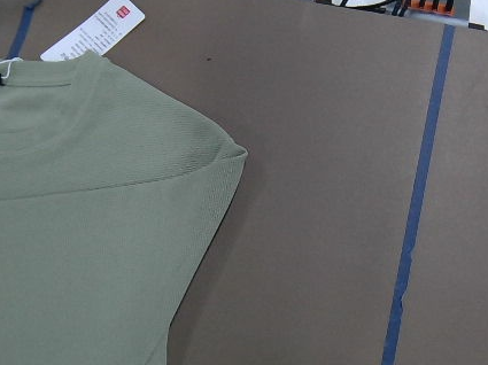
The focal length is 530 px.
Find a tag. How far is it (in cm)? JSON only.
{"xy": [117, 16], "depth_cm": 51.1}
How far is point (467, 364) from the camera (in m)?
0.430
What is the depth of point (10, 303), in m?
0.444
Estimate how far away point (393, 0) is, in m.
0.576
